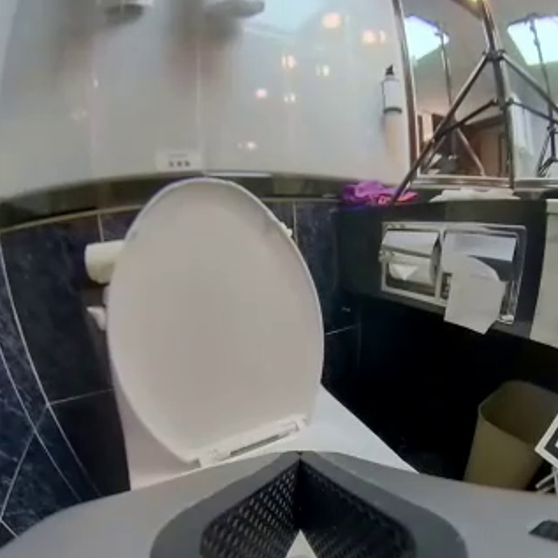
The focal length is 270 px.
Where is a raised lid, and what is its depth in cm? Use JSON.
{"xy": [213, 310], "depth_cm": 41.7}
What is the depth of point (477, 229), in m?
0.399
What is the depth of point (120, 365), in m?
0.341
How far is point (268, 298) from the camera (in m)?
0.457
